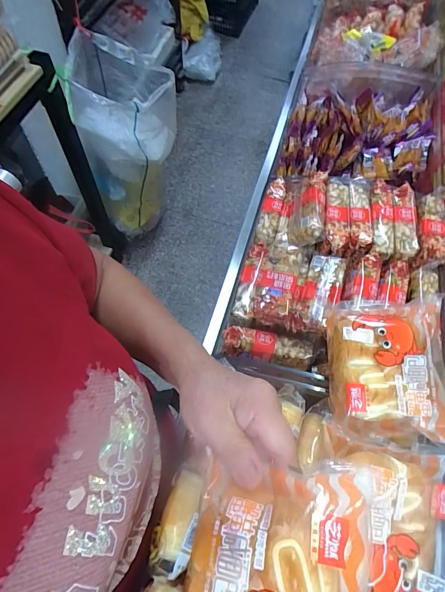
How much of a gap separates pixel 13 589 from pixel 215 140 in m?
2.016

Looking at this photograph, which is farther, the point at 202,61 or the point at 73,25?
the point at 202,61

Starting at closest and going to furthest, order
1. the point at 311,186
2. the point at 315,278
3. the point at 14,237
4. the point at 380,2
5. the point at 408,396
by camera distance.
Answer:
the point at 14,237 → the point at 408,396 → the point at 315,278 → the point at 311,186 → the point at 380,2

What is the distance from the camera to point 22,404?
20.5cm

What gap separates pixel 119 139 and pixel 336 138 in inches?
26.58

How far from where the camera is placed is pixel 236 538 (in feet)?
0.672

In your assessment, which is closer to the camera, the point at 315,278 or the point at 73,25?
the point at 315,278

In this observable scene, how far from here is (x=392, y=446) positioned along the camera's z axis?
304mm

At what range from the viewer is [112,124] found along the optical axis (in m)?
1.010

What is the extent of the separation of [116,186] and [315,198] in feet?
3.080

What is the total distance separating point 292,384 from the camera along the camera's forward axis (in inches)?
14.64

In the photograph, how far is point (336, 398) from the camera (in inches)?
13.01

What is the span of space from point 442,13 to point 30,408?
106.2cm

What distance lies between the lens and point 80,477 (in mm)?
223

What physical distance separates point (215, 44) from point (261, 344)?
2466 millimetres

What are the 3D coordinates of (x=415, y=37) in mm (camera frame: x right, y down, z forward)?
(367, -492, 681)

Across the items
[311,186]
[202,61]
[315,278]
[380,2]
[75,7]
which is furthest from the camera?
[202,61]

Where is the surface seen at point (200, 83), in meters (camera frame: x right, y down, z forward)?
(-0.134, -1.294, 2.183)

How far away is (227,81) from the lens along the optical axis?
2288 millimetres

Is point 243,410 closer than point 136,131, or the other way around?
point 243,410

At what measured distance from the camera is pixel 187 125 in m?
1.962

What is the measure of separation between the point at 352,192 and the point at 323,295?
16.2cm

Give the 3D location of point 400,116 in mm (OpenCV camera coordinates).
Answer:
(313, -318, 633)
